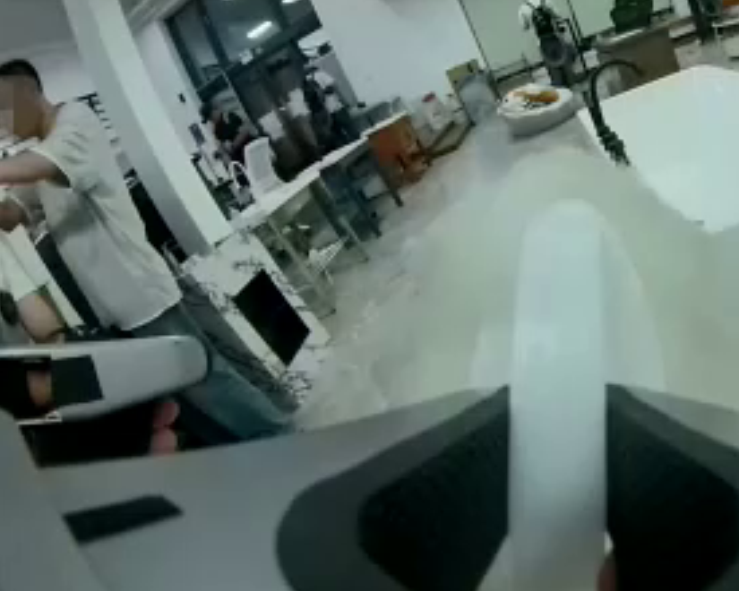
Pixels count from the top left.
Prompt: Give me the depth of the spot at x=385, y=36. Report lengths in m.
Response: Approximately 6.55 meters.

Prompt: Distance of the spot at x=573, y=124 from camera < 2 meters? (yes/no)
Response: No.

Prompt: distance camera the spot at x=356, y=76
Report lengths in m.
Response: Approximately 7.14 meters.

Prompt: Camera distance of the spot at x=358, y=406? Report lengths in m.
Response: Approximately 1.91 meters.

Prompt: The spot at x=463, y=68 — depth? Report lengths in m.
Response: Approximately 6.33 meters.

